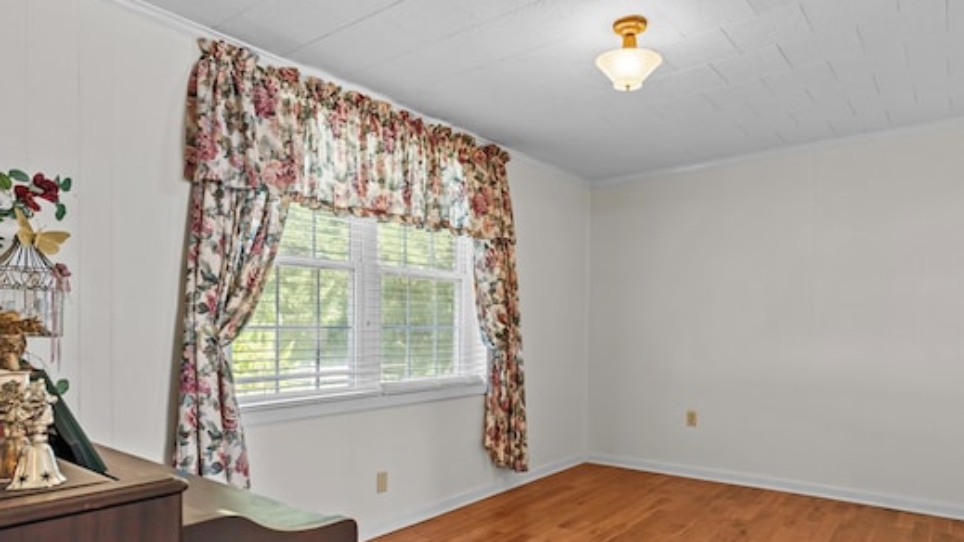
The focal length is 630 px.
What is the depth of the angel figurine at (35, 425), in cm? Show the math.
Edge pixels: (29, 381), (42, 489)
True size ~ 15.7 cm
Size in pixels = sqrt((42 - 29)**2 + (489 - 381)**2) = 109 px
Depth = focal length * true size / size in pixels = 630 * 15.7 / 109 = 90.7 cm
